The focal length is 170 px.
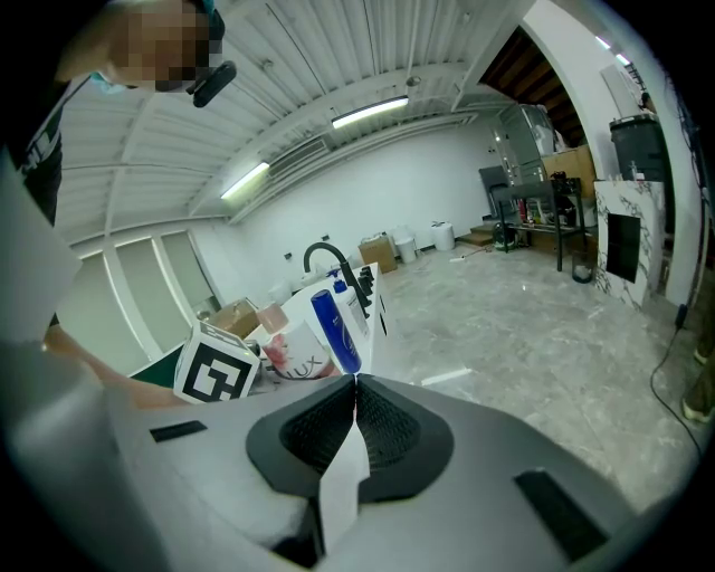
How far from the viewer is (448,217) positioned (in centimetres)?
331.5

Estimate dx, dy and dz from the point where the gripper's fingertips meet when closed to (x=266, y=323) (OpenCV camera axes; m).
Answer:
(-0.104, -0.012, 0.081)

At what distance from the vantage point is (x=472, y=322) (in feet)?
3.604

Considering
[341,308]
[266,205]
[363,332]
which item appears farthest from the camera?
[266,205]

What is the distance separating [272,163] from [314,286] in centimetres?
274.3

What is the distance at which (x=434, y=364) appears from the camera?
36.29 inches

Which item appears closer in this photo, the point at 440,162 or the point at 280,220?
the point at 440,162

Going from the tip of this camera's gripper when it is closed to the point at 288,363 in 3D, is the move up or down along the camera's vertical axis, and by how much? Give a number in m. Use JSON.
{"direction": "down", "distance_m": 0.037}

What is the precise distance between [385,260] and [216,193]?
140.55 inches

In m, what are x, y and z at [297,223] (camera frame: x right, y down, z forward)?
(-1.430, -1.541, 3.705)

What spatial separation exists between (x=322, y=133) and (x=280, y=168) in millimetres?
1021

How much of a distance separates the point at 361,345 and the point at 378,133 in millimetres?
3927

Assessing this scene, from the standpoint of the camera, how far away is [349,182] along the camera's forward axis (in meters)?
3.290

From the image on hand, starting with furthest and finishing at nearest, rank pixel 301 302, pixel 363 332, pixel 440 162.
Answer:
pixel 440 162 → pixel 301 302 → pixel 363 332

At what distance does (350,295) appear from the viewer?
394 mm

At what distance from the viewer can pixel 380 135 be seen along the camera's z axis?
2.606 metres

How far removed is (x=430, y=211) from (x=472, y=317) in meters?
2.983

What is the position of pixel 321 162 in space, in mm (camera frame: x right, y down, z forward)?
(-744, -2536, 2870)

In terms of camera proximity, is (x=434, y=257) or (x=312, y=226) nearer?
(x=434, y=257)

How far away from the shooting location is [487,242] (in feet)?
8.053

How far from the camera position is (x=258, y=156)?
7.469 ft

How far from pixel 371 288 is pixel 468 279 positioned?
1.473m

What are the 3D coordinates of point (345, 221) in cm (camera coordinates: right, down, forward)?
(-28.2, -150.4, 359.6)

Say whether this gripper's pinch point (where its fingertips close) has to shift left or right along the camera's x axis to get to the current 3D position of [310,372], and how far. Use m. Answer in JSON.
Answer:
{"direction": "left", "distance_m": 0.054}

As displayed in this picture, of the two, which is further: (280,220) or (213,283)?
(280,220)

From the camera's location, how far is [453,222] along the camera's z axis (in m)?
3.346

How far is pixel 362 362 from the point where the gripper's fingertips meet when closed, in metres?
0.293
